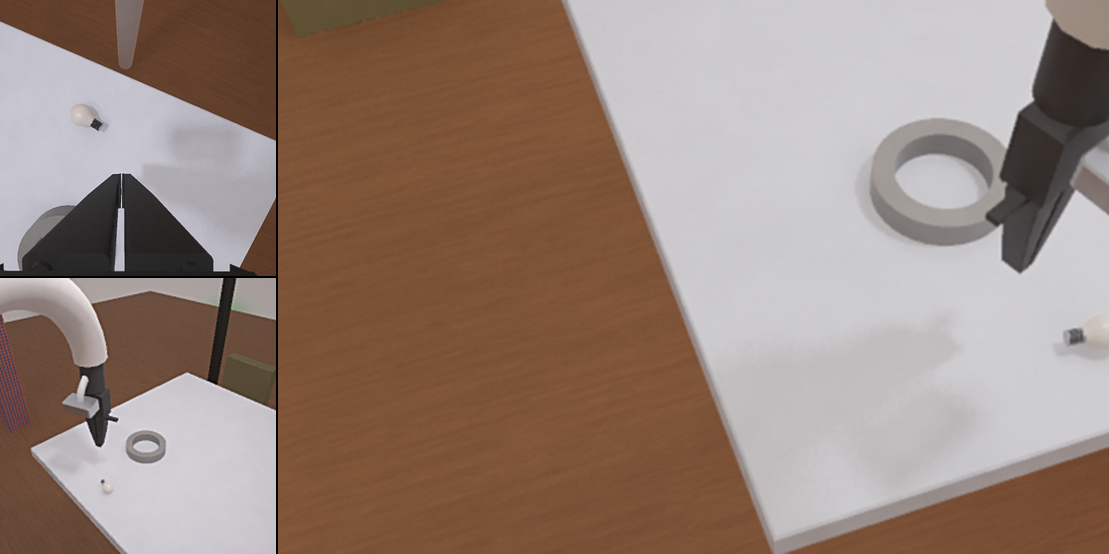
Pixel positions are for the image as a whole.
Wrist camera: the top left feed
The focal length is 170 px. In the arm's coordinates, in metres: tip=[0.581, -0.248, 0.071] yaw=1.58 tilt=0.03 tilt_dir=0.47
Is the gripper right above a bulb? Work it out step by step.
Bulb: pixel (84, 117)
Spot straight below the gripper: (121, 158)
Offset right in the picture ~ -0.041 m
Offset up in the picture ~ 0.052 m
Picture right, in the arm's axes = (cos(yaw), sin(yaw)) = (cos(1.58), sin(1.58)) = (-0.009, 1.000)
Picture up, in the arm's axes = (-sin(yaw), cos(yaw)) = (-1.000, -0.009)
Move = offset right * picture right + offset up * picture up = -0.041 * (-0.009, 1.000) + 0.052 * (-1.000, -0.009) = (-0.052, -0.041) m
New position = tip + move = (0.581, -0.248) + (-0.052, -0.041) = (0.529, -0.289) m
Distance to move = sqrt((-0.052)**2 + (-0.041)**2) = 0.066 m
Lined up (within 0.02 m)? 0.066 >= 0.02, so no
